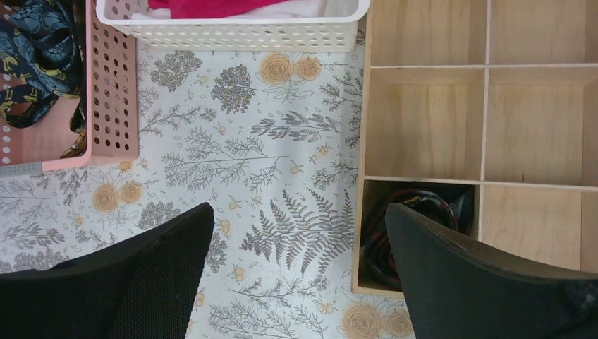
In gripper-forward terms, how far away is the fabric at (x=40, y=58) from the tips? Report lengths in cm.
Approx. 27.2 cm.
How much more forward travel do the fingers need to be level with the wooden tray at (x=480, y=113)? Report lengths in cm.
14.7 cm more.
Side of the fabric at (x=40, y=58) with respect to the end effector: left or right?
From what I can see, left.
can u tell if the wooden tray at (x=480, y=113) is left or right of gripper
I'm going with right.
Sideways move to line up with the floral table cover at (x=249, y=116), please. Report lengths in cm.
Something like 6.4 cm left.
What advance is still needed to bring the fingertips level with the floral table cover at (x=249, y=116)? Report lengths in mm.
It's 215 mm.
